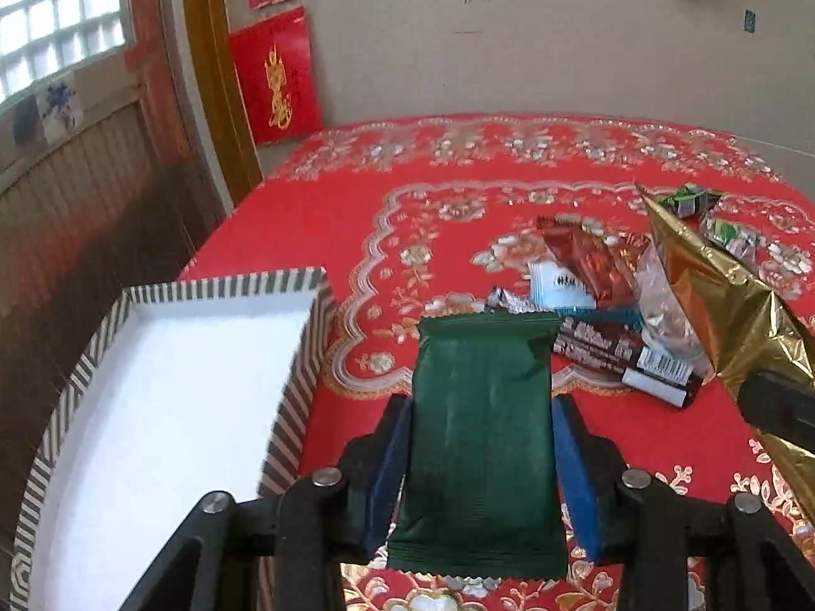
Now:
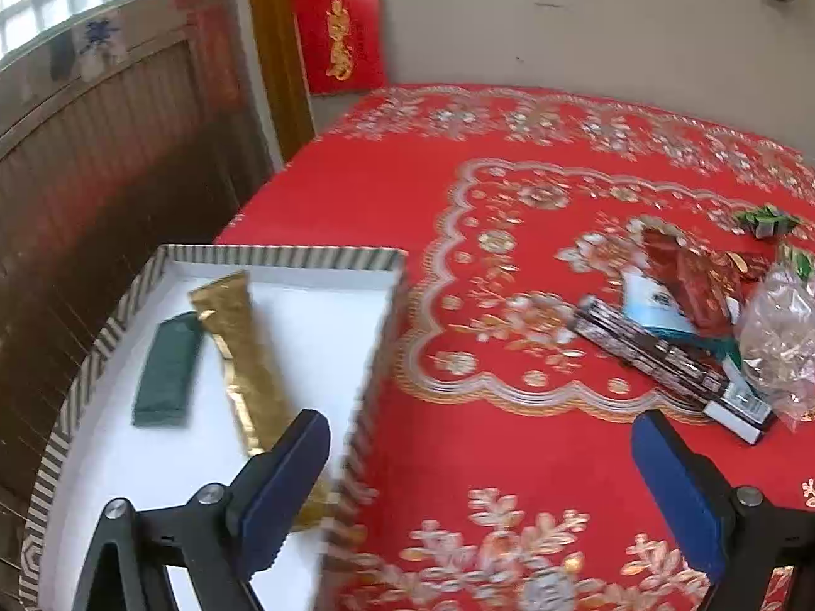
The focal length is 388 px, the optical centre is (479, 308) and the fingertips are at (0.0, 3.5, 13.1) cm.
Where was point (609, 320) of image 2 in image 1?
[516, 307]
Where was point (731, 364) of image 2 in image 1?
[646, 331]
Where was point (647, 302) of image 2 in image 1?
[552, 286]
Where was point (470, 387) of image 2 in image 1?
[390, 382]
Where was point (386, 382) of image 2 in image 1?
[314, 385]
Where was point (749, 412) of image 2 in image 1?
[668, 375]
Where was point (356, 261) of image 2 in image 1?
[287, 284]
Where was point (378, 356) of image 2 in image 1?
[304, 363]
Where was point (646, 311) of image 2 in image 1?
[552, 294]
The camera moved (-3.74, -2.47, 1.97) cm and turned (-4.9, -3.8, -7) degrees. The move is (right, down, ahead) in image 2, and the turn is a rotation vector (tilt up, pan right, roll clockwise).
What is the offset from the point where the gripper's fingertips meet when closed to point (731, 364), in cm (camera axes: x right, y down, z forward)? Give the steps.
Same point in image 1: (646, 331)
Lens distortion: too large to triangulate
Depth ≈ 20.3 cm
Right of the camera ≈ 15.8 cm
Down from the camera ≈ 3.5 cm
From the fingertips = (right, down, depth) - fingertips = (15.8, 3.5, 20.3) - (0.0, 3.5, 13.1) = (15.8, 0.0, 7.2) cm
Between the fingers? no
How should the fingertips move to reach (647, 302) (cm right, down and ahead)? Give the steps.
Same point in image 1: (552, 286)
Lens distortion: too large to triangulate
Depth ≈ 22.5 cm
Right of the camera ≈ 10.5 cm
Down from the camera ≈ -0.4 cm
From the fingertips = (right, down, depth) - fingertips = (10.5, -0.4, 22.5) - (0.0, 3.5, 13.1) = (10.5, -3.9, 9.4) cm
Between the fingers? no
